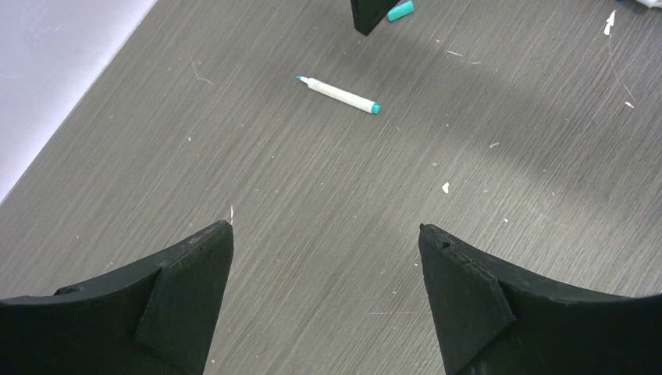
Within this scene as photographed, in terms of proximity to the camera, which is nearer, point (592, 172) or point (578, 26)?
point (592, 172)

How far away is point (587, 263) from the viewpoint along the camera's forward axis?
0.29 m

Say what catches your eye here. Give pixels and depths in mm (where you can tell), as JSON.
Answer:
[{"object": "teal cap", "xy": [400, 12]}, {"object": "white pen", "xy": [337, 94], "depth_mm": 390}]

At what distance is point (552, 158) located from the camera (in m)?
0.32

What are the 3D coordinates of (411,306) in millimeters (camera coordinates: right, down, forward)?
(77, 112, 324)

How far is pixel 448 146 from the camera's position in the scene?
35.0 centimetres

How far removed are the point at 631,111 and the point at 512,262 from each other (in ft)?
0.59

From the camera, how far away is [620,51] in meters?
0.33

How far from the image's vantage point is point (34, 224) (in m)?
0.47

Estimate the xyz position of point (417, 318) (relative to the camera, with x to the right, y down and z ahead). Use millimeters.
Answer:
(82, 122, 320)

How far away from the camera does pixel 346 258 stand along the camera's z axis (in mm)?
350

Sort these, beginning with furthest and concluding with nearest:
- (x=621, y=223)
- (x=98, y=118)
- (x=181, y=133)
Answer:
(x=98, y=118) > (x=181, y=133) > (x=621, y=223)

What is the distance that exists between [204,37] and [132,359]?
487 mm

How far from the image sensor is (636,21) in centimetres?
33.0

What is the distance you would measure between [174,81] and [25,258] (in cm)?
32.0

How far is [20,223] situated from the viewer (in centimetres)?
47.9

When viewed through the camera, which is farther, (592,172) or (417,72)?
(417,72)

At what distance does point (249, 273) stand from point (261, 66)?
258 mm
